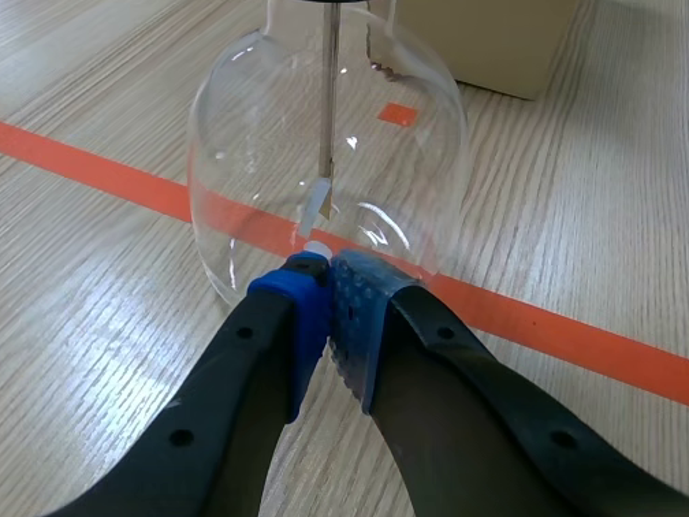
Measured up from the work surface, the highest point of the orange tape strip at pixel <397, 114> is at 9 cm.
